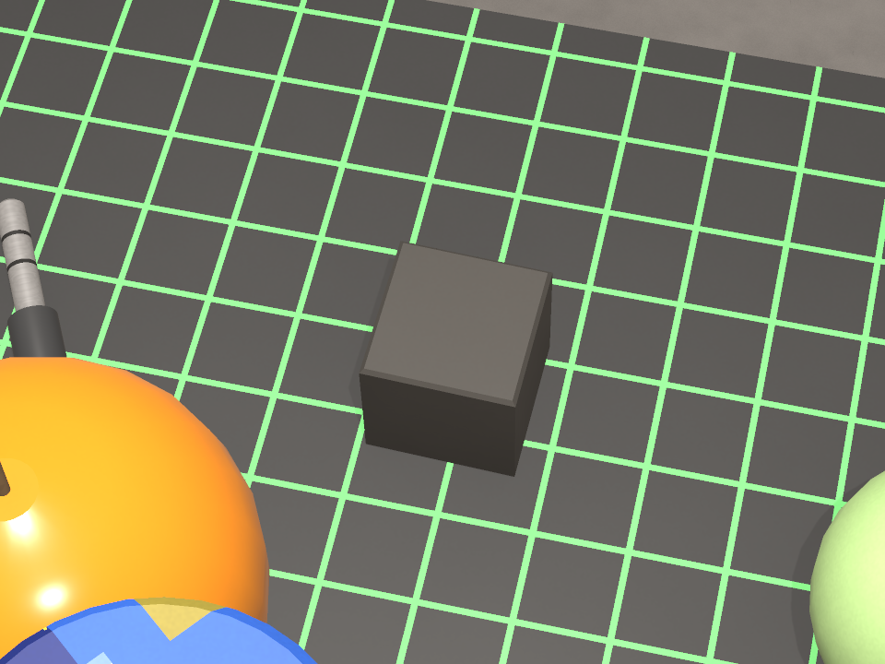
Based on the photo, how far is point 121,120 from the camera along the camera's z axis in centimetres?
55.1

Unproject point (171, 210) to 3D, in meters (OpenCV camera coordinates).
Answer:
(-0.059, -0.027, 0.538)

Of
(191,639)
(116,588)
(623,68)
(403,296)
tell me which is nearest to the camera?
(191,639)

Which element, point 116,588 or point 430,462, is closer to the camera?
point 116,588

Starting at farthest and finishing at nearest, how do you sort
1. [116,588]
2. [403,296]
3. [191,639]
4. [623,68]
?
[623,68] → [403,296] → [116,588] → [191,639]

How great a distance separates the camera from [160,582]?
419 millimetres

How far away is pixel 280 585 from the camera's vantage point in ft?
1.62

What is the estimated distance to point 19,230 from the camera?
0.53 meters

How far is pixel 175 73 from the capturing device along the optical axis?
0.56 meters

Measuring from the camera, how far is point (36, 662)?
347 millimetres

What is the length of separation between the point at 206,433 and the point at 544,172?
0.13m

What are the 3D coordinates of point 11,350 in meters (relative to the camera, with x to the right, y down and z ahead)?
(-0.091, 0.004, 0.521)

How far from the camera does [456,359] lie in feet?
1.58

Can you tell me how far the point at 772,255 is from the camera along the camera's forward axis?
0.53 m

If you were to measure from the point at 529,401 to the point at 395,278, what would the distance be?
3.8cm

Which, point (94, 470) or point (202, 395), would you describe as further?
point (202, 395)

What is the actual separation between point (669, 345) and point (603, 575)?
55 mm

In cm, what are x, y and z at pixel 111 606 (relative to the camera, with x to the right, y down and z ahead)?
(-4.7, 3.9, 35.2)

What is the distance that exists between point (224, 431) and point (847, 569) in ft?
0.45

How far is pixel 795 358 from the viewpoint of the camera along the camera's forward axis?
517 mm

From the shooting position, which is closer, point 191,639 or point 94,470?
point 191,639

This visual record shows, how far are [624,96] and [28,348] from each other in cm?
14.5

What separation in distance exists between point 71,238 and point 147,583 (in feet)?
0.45
